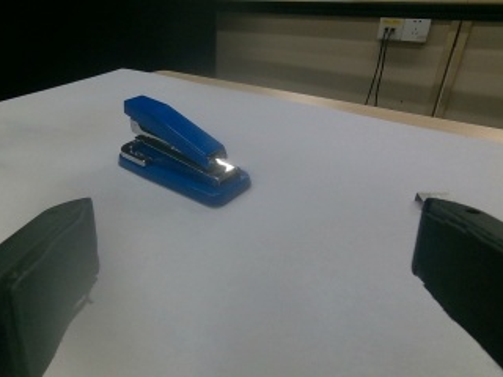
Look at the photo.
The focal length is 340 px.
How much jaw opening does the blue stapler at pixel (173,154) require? 0.056 m
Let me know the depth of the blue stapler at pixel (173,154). 0.297 m
